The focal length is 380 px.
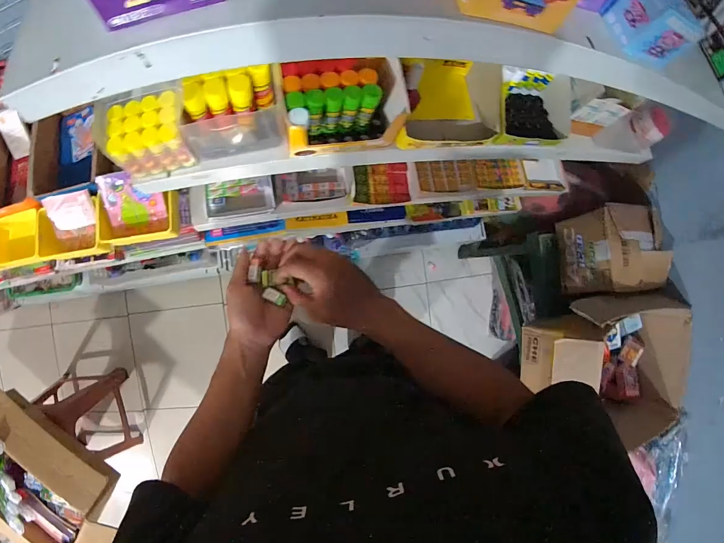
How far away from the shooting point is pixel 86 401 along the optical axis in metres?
0.979

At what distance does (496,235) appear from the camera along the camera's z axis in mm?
1382

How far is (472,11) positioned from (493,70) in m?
0.252

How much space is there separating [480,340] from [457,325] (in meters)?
0.120

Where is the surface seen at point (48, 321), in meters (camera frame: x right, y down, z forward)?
(-1.316, 0.216, 1.179)

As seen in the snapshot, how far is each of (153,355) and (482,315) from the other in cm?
136.4

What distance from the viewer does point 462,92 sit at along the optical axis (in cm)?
46.7

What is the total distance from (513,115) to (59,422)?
4.433 ft

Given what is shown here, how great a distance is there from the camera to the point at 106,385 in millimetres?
1201

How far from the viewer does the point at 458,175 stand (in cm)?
77.8

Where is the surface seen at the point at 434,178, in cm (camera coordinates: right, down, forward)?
(15.8, -19.2, 76.8)

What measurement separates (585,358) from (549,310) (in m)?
0.374

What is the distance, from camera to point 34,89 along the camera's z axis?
0.516ft

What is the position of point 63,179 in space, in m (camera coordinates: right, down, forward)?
(-0.669, -0.224, 0.644)

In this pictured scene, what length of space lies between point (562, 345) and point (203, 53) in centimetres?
86.7

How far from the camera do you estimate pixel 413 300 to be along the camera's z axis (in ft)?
4.862

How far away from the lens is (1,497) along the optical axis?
0.493 m

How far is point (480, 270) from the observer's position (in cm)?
157.0
